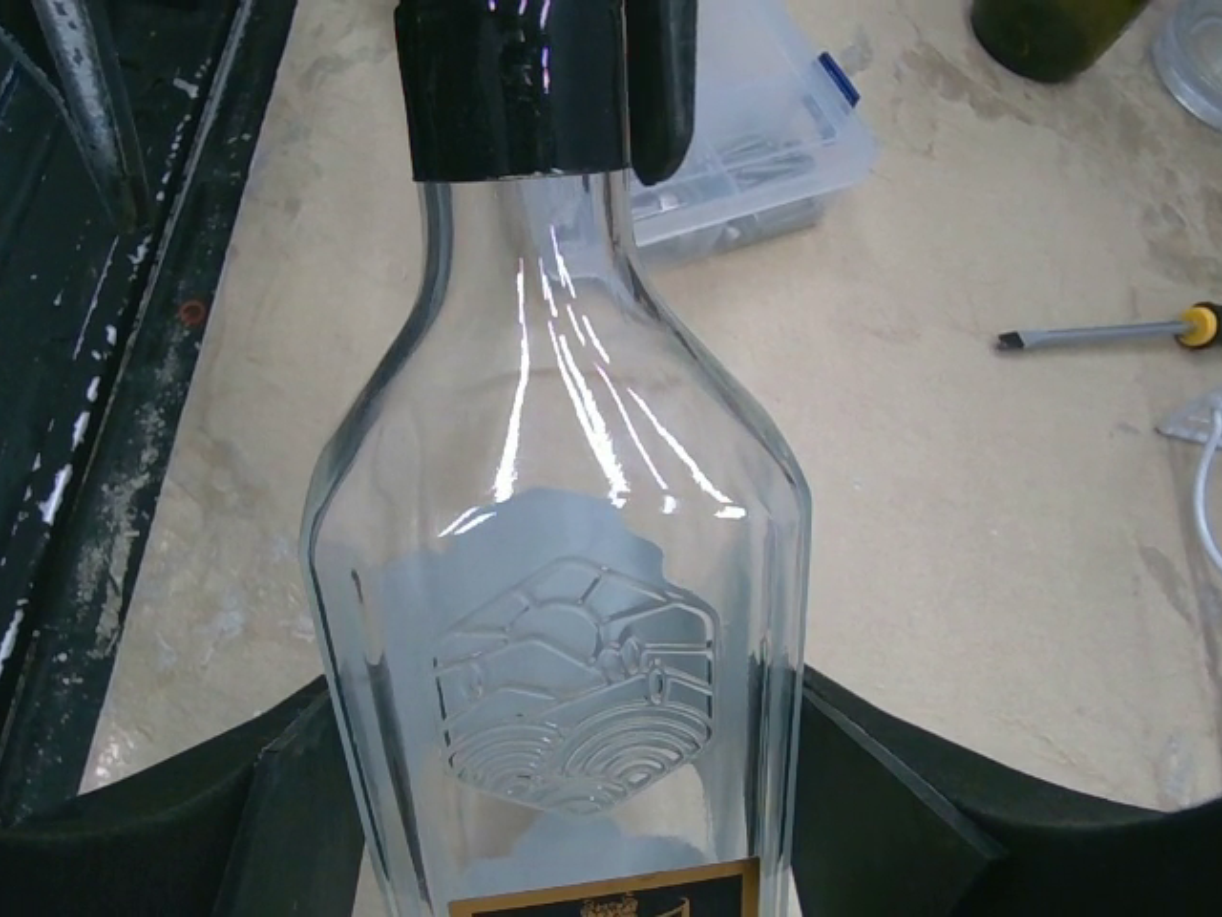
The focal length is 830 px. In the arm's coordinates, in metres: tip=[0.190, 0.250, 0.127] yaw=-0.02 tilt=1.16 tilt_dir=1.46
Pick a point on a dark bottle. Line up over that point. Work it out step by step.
Dark bottle: at (1043, 37)
Where the gripper would land: (576, 673)
Error right in the picture ≈ 0.256 m
Error up in the picture ≈ 0.336 m
Picture right, in the arm's axes = (cos(yaw), sin(yaw)) = (cos(-0.02), sin(-0.02)) = (1.000, -0.020)
Picture up, in the arm's axes = (-sin(yaw), cos(yaw)) = (0.020, 1.000)
Move = error right × picture right + error up × picture up = 0.256 × (1.000, -0.020) + 0.336 × (0.020, 1.000) = (0.263, 0.331) m
New position = tip + move = (0.190, 0.250) + (0.263, 0.331) = (0.453, 0.581) m
Length of the move = √(0.263² + 0.331²) = 0.423 m
Lined up before moving (within 0.02 m)? 0.423 ≥ 0.02, so no
